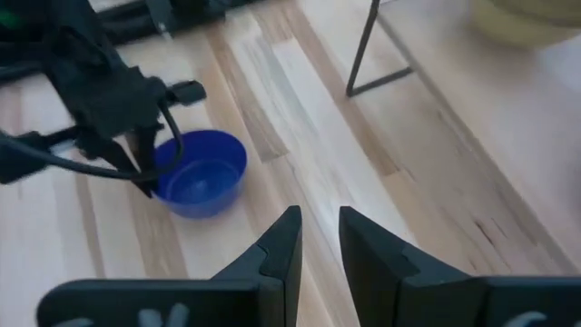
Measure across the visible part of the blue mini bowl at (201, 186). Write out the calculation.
Actual size ≈ 11.1 cm
Edges: (183, 215), (227, 133)
Size in pixels = √((227 - 183)² + (215 - 133)²) = 93 px
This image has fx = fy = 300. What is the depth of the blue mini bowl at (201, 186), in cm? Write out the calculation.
Depth = focal length × actual size / size in pixels = 300 × 11.1 / 93 = 35.8 cm
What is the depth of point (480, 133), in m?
0.241
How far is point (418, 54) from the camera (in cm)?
27.3
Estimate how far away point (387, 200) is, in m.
0.371
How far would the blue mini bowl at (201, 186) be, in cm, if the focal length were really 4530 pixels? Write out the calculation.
Depth = focal length × actual size / size in pixels = 4530 × 11.1 / 93 = 540.7 cm
